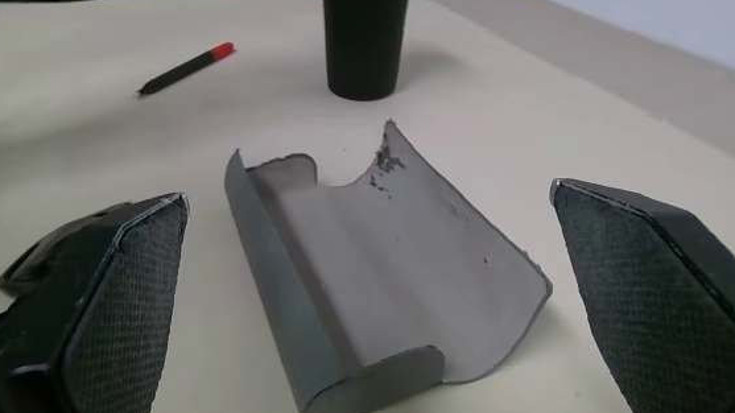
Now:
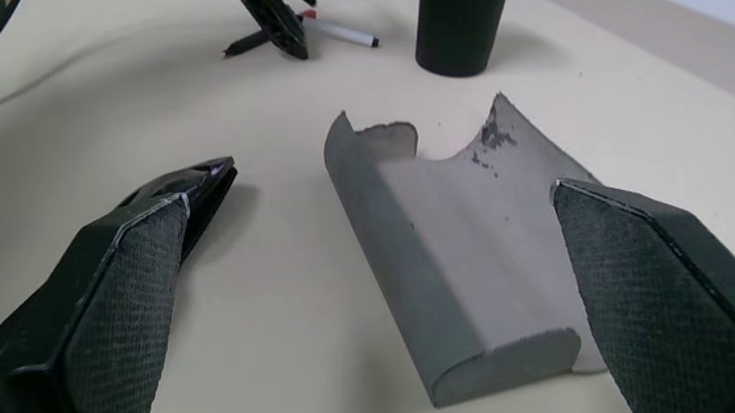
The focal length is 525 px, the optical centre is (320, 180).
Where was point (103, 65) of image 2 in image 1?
[17, 112]
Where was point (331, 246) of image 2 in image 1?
[227, 280]
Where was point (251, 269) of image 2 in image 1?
hidden
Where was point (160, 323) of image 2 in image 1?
on the gripper
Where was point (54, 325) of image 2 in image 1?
on the gripper
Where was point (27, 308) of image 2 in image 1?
on the gripper
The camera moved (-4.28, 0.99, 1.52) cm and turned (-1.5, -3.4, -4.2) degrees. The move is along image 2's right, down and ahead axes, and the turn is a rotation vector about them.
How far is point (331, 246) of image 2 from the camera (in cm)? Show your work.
Match in image 1: (227, 280)
Lens distortion: small
Without the rotation = (227, 280) rotated by (1.5, 3.4, 4.2) degrees = (253, 259)
Disparity in x = 253 − 331 = -78 px
Pixels from centre = 253 − 320 = -67 px
Depth = (focal length × move right − pixels from centre × move ahead) ÷ disparity = (525 × (-4.28) − (-67) × 1.52) ÷ (-78) = (-2247 − (-101.84)) ÷ (-78) = -2145.16 ÷ (-78) = 27.5 cm
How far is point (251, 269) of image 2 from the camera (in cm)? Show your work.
Match in image 1: hidden, so can't triangulate
Estimated depth ≈ 25.3 cm
